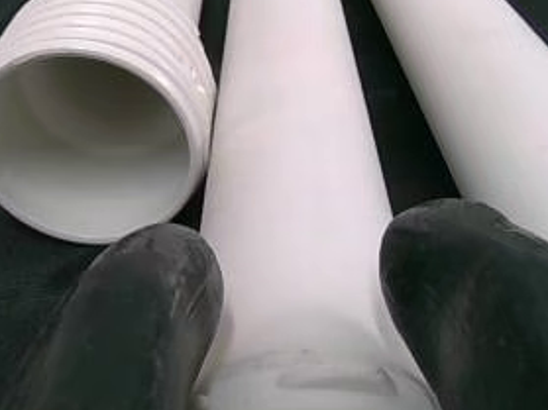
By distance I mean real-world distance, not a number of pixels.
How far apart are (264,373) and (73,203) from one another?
8.4 centimetres

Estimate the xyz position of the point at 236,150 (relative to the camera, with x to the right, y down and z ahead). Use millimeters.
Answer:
(-7, -10, 147)

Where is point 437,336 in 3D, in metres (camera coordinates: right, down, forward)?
(0.017, 0.014, 0.084)

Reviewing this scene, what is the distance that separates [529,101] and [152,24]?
81 mm

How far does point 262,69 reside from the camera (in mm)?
169

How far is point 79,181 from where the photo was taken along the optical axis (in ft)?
0.55

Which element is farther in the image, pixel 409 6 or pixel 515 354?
pixel 409 6

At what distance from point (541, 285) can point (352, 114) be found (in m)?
0.10

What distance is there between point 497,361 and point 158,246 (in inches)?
1.47

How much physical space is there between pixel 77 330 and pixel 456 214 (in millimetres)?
47

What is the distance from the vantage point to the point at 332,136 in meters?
0.15

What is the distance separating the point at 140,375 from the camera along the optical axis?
64mm

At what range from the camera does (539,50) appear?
19.0 cm

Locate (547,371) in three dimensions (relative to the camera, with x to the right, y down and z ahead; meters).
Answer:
(0.022, 0.013, 0.064)

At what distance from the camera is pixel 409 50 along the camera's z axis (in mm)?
210

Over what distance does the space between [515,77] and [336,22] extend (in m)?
0.05

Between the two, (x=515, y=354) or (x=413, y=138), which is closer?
(x=515, y=354)

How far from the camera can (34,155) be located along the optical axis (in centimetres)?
16.6

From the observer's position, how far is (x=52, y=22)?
14.3 cm

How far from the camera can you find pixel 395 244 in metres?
0.10
